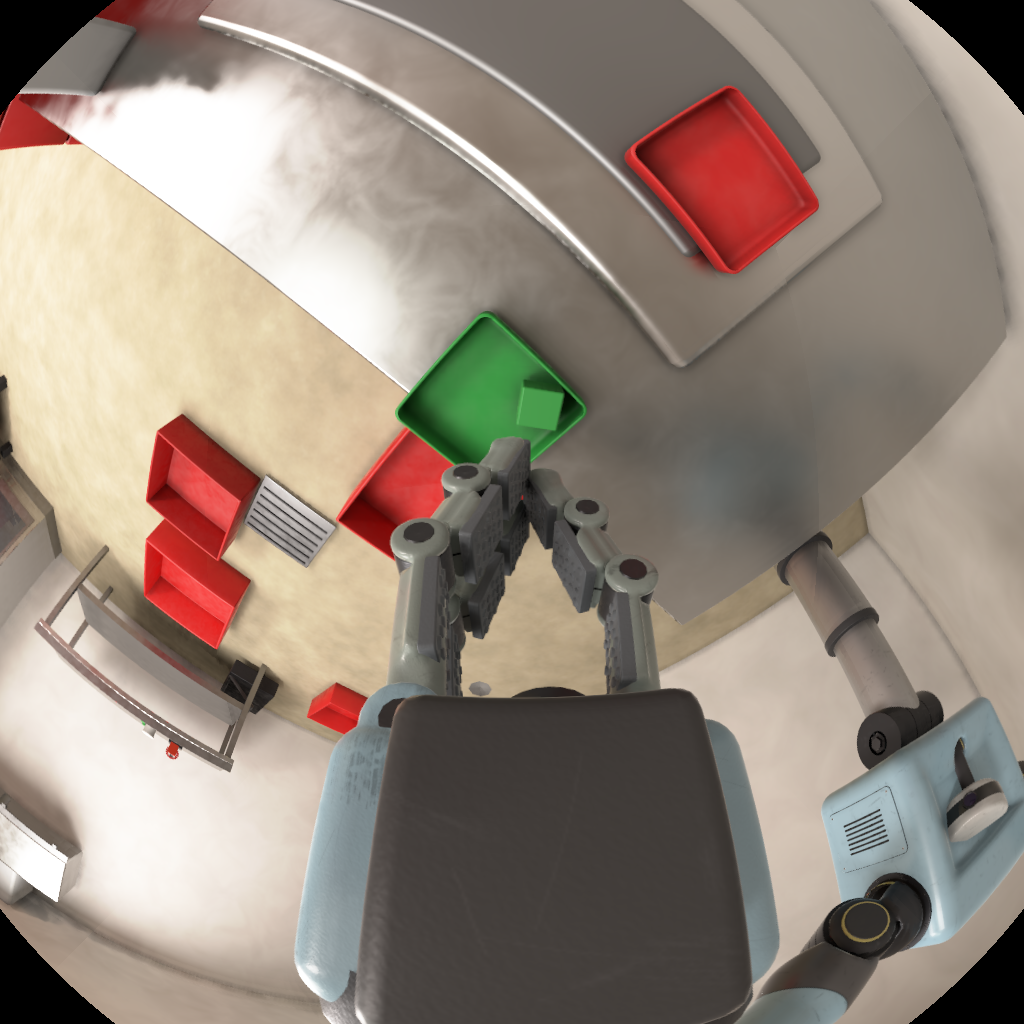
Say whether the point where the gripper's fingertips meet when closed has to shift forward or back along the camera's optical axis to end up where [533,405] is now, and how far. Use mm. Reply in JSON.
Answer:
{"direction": "forward", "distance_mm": 186}

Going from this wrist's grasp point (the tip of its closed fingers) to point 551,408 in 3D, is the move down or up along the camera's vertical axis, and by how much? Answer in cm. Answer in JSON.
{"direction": "up", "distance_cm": 8.6}

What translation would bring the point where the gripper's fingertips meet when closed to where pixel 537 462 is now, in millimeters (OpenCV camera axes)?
(21, -46, 252)

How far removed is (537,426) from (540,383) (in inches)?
1.56

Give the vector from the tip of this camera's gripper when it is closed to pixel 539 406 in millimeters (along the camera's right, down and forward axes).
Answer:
(18, -87, 186)

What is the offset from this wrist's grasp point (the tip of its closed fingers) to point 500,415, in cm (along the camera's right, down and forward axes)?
(-1.6, -8.7, 22.0)

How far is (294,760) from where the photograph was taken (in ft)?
9.39

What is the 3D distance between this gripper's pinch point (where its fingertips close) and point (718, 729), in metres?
0.11

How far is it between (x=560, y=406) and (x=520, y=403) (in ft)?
0.12

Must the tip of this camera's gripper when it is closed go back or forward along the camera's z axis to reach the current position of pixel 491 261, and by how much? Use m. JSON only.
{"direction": "forward", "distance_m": 0.138}

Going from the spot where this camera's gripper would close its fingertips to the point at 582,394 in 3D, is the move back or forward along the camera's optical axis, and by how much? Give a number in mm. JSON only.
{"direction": "forward", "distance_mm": 208}

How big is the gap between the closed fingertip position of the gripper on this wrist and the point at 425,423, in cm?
25.5

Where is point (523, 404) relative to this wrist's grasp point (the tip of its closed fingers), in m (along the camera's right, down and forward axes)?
(0.004, -0.089, 0.185)

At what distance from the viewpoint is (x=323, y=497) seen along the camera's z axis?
60.05 inches

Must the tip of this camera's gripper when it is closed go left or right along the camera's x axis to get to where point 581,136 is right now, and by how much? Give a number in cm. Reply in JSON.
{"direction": "right", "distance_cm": 4.8}

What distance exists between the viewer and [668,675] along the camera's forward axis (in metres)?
2.21

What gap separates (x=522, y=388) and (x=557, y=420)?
43 millimetres

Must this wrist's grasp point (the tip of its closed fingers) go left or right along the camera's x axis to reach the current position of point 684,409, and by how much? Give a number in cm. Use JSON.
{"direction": "right", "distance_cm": 16.8}

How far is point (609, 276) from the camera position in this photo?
0.896 feet

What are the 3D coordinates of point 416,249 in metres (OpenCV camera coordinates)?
(-0.082, -0.225, 0.276)
